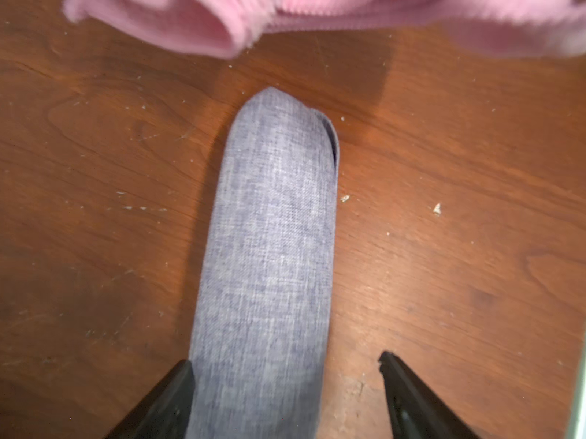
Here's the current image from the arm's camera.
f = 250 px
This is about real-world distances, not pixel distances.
the spot at pixel (551,365) to the spot at pixel (277,195) straight line: 7 in.
further back: the case near (272,228) or the spot at pixel (364,244): The spot at pixel (364,244).
the spot at pixel (495,101) observed depth: 6 in.
measured depth of the spot at pixel (326,79): 6 in.
the spot at pixel (52,212)/the spot at pixel (277,195) closer to camera: The spot at pixel (277,195).
